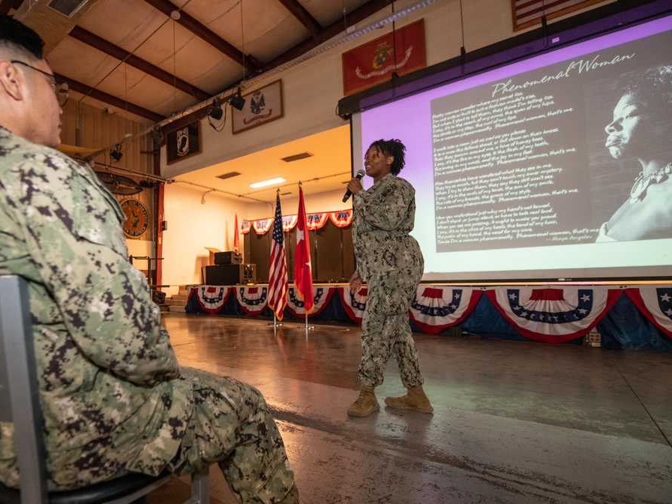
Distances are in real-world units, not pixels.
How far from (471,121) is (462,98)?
34 cm

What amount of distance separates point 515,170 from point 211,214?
830 centimetres

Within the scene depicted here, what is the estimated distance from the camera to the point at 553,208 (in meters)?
3.33

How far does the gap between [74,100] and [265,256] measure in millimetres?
5664

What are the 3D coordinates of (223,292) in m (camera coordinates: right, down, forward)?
(-2.35, 0.84, 7.09)

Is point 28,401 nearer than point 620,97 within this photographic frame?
Yes

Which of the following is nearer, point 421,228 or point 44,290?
point 44,290

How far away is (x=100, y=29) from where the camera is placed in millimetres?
5610

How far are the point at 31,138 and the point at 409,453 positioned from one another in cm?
153

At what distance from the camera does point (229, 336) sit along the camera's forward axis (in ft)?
14.6

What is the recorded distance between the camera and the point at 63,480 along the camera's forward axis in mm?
531

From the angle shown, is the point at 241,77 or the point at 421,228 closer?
the point at 421,228

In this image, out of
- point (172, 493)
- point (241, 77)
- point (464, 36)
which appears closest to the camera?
point (172, 493)

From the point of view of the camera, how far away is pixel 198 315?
7.42m

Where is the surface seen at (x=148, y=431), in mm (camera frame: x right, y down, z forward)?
(-327, 314, 593)

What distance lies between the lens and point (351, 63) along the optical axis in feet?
18.3

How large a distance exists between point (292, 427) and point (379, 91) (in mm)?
4195

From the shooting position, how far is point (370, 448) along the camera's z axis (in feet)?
4.62

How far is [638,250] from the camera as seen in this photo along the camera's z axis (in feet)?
9.97

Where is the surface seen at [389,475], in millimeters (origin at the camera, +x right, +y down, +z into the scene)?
(190, 797, 1230)

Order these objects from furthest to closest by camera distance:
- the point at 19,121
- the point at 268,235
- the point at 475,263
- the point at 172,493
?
the point at 268,235, the point at 475,263, the point at 172,493, the point at 19,121

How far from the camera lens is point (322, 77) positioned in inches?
231

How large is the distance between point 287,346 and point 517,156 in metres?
3.07
